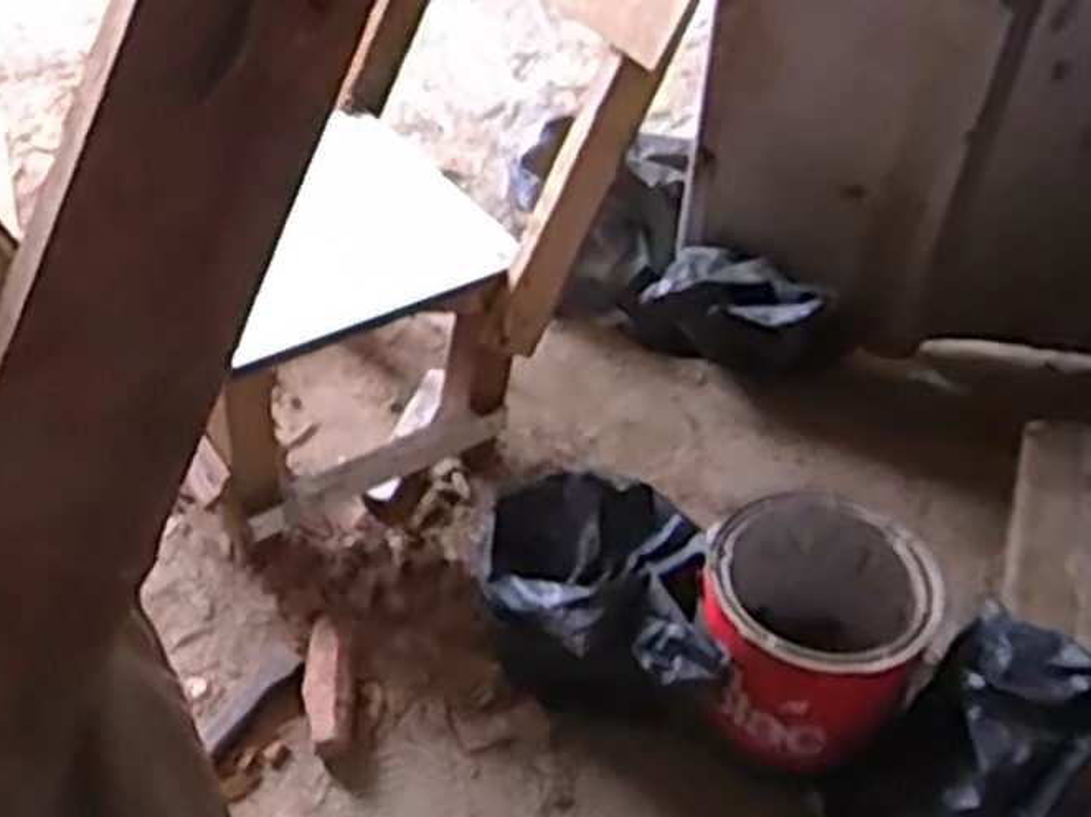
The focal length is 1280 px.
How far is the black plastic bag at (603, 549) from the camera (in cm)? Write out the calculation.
Edges: (483, 560), (703, 559)
True size ≈ 16.4 cm
Apparent size = √((703 − 483)² + (560 − 559)²) = 220 px
Distance from the camera = focal length × true size / apparent size = 1280 × 16.4 / 220 = 95.4 cm
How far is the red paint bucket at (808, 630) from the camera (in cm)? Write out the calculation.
Edges: (816, 492), (816, 773)
True size ≈ 20.3 cm
Apparent size = 773 − 492 = 281 px
Distance from the camera = focal length × true size / apparent size = 1280 × 20.3 / 281 = 92.5 cm
